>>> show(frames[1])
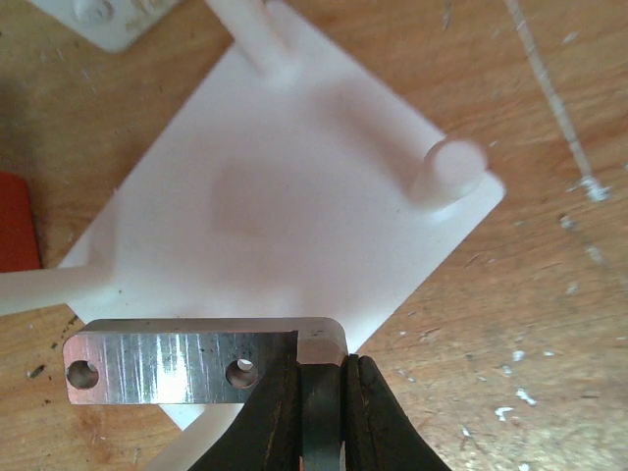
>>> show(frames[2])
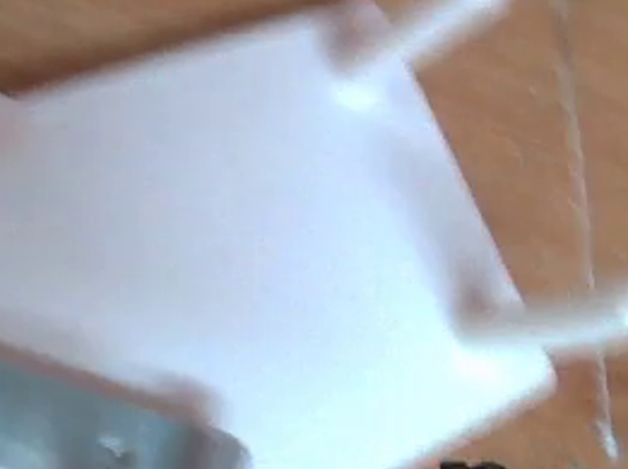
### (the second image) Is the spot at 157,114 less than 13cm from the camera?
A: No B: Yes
A

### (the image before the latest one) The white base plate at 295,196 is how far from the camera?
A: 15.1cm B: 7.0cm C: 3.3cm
A

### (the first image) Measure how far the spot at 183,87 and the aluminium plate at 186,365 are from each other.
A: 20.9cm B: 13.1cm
B

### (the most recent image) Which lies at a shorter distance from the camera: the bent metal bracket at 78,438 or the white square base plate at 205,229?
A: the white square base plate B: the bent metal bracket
B

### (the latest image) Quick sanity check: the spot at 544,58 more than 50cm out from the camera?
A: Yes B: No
B

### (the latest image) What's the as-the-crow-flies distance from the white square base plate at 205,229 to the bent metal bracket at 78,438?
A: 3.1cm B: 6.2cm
B

